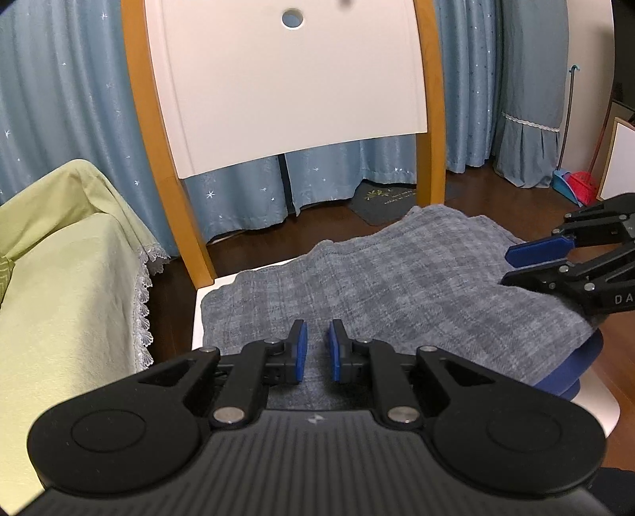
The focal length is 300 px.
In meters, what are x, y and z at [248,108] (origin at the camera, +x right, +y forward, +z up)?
(-0.078, 0.293, 0.169)

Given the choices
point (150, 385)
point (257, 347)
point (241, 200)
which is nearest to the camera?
point (150, 385)

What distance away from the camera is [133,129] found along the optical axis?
0.706 metres

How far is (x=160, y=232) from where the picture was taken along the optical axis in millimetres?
924

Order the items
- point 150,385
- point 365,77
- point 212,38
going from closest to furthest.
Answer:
1. point 150,385
2. point 212,38
3. point 365,77

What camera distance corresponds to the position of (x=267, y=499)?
38mm

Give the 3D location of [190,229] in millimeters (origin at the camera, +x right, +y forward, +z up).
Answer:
(-150, 327, 38)

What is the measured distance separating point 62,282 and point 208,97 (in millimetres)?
501

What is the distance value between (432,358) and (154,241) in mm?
916

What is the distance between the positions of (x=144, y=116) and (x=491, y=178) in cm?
167.9

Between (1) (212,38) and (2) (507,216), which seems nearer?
(1) (212,38)

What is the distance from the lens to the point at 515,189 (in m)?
1.332

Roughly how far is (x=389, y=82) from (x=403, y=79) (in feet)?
0.068

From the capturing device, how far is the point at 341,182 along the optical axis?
1.184 metres

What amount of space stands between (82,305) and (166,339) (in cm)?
42.0

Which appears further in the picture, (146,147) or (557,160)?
(557,160)

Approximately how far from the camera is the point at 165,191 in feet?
0.979

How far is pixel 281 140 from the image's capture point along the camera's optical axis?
32.1 cm

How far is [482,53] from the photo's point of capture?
1.056 metres

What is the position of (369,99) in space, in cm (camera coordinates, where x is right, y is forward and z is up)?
(6.1, 32.3, 19.8)

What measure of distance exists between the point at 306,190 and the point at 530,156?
121.3cm

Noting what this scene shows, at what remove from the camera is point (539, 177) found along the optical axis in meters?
1.280

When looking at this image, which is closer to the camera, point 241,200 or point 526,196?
point 241,200
